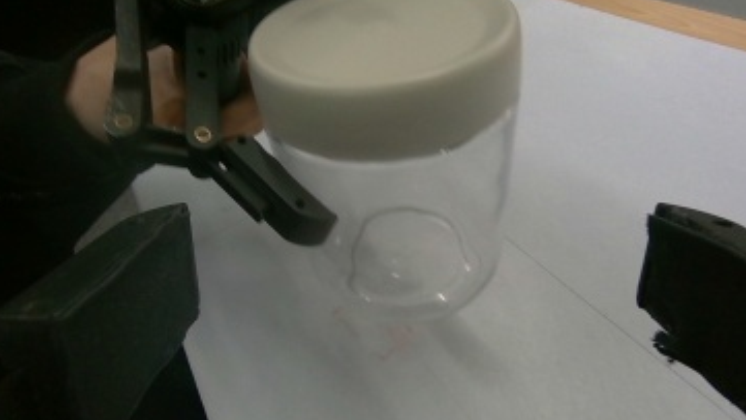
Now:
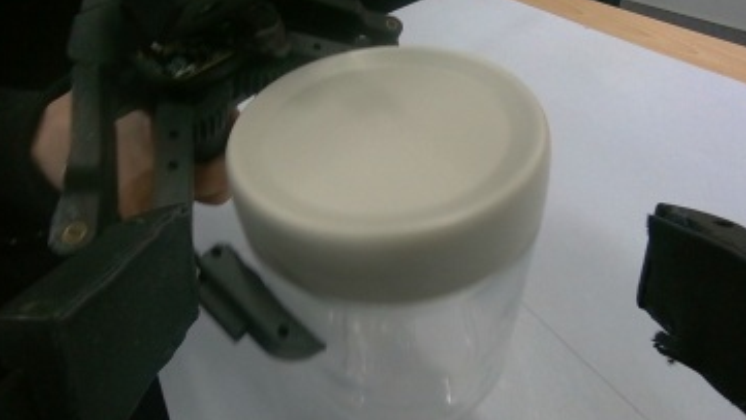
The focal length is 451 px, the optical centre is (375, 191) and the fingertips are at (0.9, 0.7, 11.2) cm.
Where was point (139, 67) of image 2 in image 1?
out of view
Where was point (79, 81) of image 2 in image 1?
[121, 4]
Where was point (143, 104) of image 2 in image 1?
[169, 40]
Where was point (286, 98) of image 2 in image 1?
[297, 16]
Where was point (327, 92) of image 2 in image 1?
[332, 11]
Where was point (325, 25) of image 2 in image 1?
out of view
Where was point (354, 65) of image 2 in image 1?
out of view
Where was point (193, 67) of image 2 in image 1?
out of view
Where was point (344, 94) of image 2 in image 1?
[346, 11]
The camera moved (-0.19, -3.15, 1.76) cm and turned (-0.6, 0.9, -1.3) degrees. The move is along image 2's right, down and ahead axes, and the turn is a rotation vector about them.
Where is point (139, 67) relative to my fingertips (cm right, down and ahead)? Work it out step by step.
Same point in image 1: out of view, so can't triangulate
Estimated depth ≈ 12.8 cm
Right of the camera = (x - centre x) * depth / focal length = (139 - 375) * 12.8 / 451 = -6.7 cm
Down from the camera = (y - centre y) * depth / focal length = (67 - 191) * 12.8 / 451 = -3.5 cm
From the fingertips = (right, down, depth) - fingertips = (-6.7, -3.5, 12.8) - (0.9, 0.7, 11.2) = (-7.6, -4.2, 1.6) cm
Would the fingertips close on that exact spot? no
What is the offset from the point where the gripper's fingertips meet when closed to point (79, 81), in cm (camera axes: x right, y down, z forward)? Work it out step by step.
Same point in image 1: (121, 4)
Lens distortion: small
Without the rotation = (121, 4) rotated by (0.6, -0.9, 1.3) degrees = (115, -9)
Shift in y = -9 - 81 = -90 px
Pixels from centre = -9 - 191 = -200 px
Depth = (focal length * move down - pixels from centre * move ahead) / shift = (451 * (-3.15) - (-200) * 1.76) / (-90) = (-1420.65 - (-352)) / (-90) = -1068.65 / (-90) = 11.9 cm
Right of the camera = (x - centre x) * depth / focal length = (79 - 375) * 11.9 / 451 = -7.8 cm
Down from the camera = (y - centre y) * depth / focal length = (81 - 191) * 11.9 / 451 = -2.9 cm
From the fingertips = (right, down, depth) - fingertips = (-7.8, -2.9, 11.9) - (0.9, 0.7, 11.2) = (-8.7, -3.6, 0.7) cm
Would the fingertips close on that exact spot? no
